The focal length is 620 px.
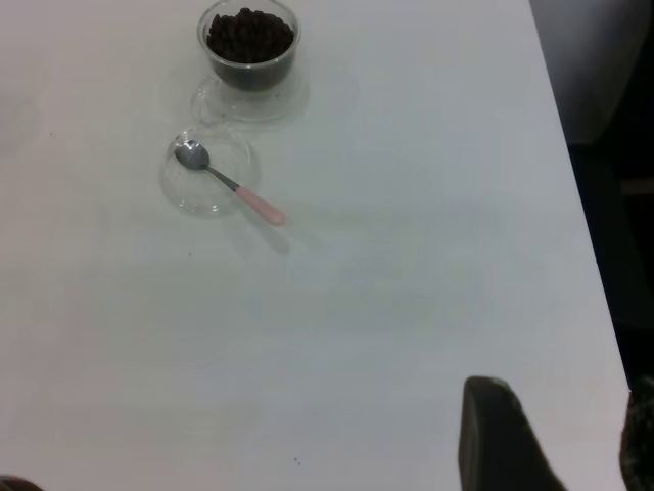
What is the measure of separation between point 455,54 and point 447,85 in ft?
0.141

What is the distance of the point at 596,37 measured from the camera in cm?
94.0

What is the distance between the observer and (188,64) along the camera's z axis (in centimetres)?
61.2

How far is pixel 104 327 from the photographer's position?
1.570ft

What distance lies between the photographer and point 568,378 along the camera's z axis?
47.1 cm

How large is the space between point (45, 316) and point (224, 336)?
138 millimetres

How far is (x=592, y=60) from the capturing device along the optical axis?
976mm

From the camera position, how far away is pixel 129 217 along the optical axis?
0.526 meters

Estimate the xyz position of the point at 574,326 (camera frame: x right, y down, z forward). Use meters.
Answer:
(0.198, 0.059, 0.491)

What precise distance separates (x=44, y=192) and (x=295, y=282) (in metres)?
0.231

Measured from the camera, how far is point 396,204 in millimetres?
541

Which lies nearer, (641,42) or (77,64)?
(77,64)

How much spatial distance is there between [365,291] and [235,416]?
0.460ft

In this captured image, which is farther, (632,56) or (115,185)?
(632,56)

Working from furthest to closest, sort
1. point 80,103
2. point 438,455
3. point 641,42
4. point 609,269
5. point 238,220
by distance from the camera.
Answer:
point 641,42 > point 609,269 > point 80,103 > point 238,220 > point 438,455

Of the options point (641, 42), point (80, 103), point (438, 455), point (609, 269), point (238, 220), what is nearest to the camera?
point (438, 455)

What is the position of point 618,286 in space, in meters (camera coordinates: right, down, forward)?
(0.390, 0.046, 0.824)

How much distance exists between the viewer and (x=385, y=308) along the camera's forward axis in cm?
49.4

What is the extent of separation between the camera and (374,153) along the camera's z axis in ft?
1.860

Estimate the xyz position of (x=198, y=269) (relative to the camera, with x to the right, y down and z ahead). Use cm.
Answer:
(-10.0, 1.5, 50.5)

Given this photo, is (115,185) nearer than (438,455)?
No

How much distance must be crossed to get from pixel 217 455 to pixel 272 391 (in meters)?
0.058

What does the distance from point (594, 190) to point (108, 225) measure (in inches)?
27.27
